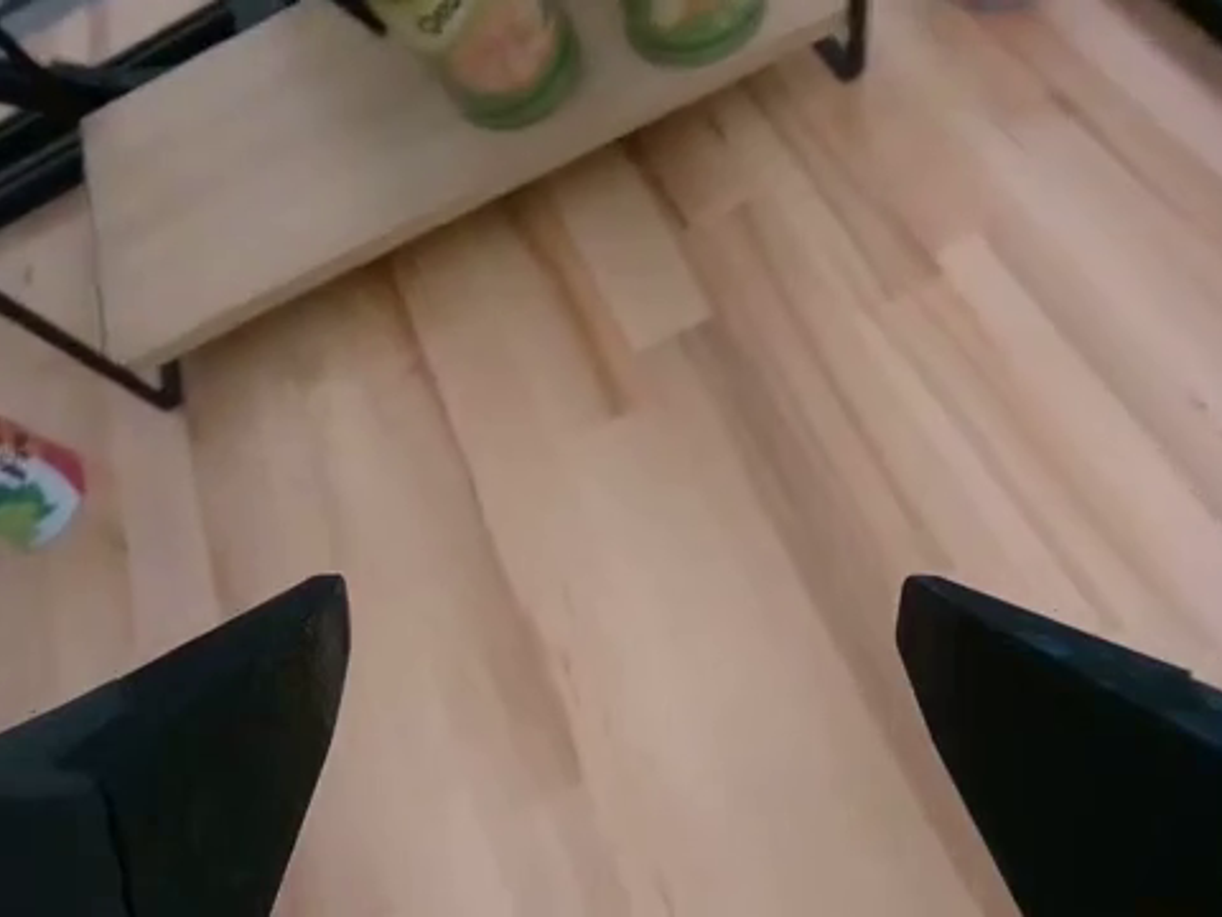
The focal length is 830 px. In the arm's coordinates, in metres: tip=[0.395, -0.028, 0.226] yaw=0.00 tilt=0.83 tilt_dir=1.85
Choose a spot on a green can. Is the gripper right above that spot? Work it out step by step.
Green can: at (693, 42)
Where the gripper would land: (761, 764)
Offset right in the image: about 0.004 m
Offset up in the image: about 0.303 m
Image right, in the arm's axes = (cos(yaw), sin(yaw)) = (cos(0.00), sin(0.00)) = (1.000, 0.000)
Image up, in the arm's axes = (-sin(yaw), cos(yaw)) = (0.000, 1.000)
Move = offset right * image right + offset up * image up = 0.004 * (1.000, 0.000) + 0.303 * (0.000, 1.000) = (0.004, 0.303) m
New position = tip + move = (0.395, -0.028) + (0.004, 0.303) = (0.399, 0.275) m
Distance to move = sqrt(0.004^2 + 0.303^2) = 0.303 m
Lined up (within 0.02 m)? 0.303 >= 0.02, so no
